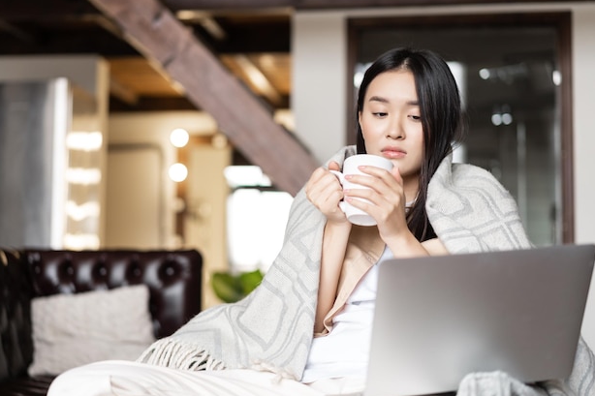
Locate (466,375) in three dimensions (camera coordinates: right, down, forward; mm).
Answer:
(229, 240, 1171)

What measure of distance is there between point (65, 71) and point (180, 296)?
4.16 m

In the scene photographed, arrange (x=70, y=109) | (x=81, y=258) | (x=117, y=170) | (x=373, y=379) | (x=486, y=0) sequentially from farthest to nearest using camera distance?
(x=117, y=170) > (x=70, y=109) > (x=486, y=0) > (x=81, y=258) > (x=373, y=379)

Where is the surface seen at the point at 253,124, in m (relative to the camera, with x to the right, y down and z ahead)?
(-0.17, -0.29, 3.41)

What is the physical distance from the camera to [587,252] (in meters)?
1.16

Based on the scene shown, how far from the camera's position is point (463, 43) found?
474cm

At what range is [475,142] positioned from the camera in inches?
193

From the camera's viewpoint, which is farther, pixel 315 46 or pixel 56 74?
pixel 56 74

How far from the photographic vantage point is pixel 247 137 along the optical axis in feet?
11.1

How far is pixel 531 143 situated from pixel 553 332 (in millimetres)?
3746

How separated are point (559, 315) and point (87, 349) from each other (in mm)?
2038

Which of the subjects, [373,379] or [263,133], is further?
[263,133]

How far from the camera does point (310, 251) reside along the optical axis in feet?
4.98

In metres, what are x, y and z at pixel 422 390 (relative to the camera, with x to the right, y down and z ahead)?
(0.17, 0.26, 1.15)

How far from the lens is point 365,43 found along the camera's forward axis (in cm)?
477

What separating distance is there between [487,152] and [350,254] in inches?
137

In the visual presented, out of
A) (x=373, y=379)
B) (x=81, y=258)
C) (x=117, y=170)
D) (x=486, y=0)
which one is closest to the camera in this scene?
(x=373, y=379)

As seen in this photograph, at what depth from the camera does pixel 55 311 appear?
2.92m

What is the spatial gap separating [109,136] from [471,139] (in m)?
5.69

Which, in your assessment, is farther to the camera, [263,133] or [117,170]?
[117,170]

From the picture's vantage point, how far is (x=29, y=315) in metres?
2.93

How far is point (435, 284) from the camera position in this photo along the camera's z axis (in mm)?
1074

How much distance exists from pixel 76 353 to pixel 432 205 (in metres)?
1.79
